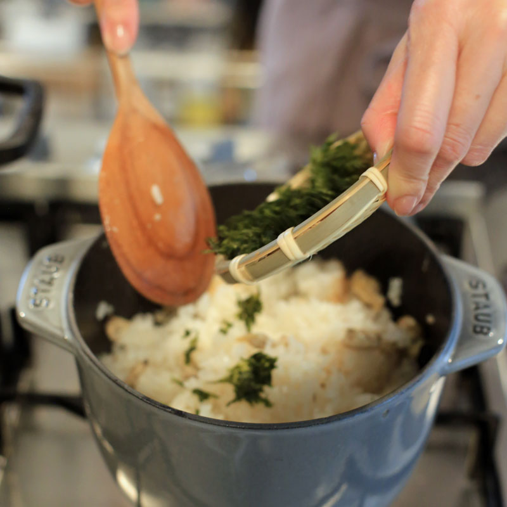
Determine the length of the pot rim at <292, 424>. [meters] Approximately 0.147 meters.
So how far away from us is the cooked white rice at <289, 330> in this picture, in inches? Approximately 16.6 inches.
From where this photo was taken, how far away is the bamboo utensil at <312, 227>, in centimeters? Approximately 30.0 centimeters.
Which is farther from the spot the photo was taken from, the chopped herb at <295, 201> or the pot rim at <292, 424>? The chopped herb.
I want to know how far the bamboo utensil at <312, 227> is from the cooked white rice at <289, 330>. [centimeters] Approximately 13.0 centimeters.
